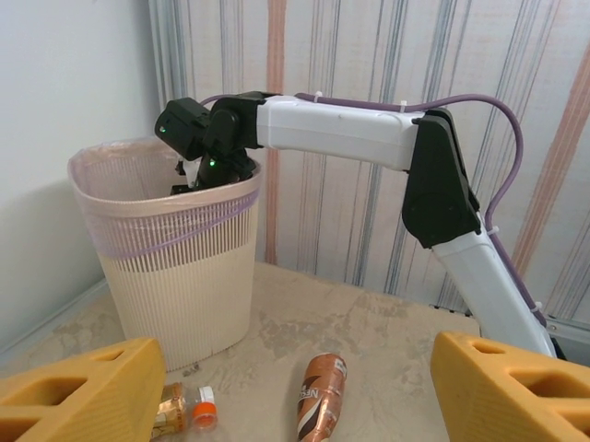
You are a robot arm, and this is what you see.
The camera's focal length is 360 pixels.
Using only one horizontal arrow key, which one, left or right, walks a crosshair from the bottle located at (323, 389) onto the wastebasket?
left

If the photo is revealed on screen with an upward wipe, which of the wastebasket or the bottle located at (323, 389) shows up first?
the bottle

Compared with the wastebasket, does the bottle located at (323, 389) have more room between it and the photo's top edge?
yes

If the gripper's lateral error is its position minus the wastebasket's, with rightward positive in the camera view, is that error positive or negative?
positive

